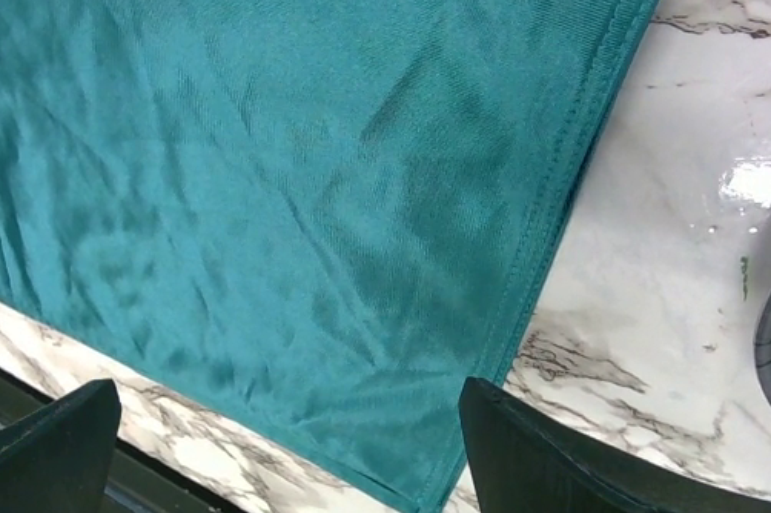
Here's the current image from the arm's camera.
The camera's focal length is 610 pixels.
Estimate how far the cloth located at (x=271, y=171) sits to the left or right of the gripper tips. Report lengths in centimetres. left: 0.8 centimetres
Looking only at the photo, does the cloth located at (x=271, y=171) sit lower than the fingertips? no
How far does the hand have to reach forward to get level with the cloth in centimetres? around 9.8 centimetres
